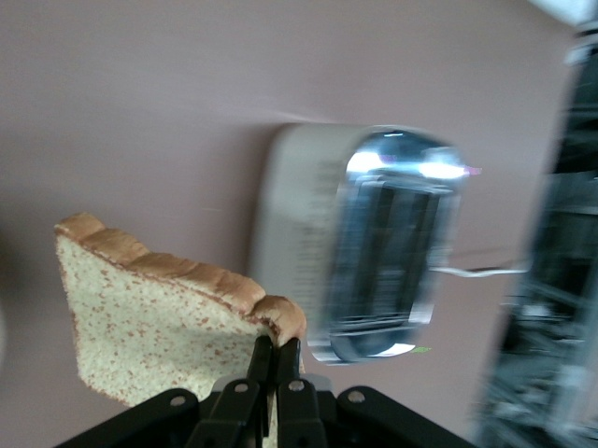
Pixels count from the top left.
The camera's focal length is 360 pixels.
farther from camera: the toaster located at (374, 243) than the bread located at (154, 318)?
Yes.

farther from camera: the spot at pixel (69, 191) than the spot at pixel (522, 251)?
No.

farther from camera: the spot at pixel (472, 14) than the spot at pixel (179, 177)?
Yes.

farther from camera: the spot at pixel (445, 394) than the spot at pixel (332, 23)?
Yes.

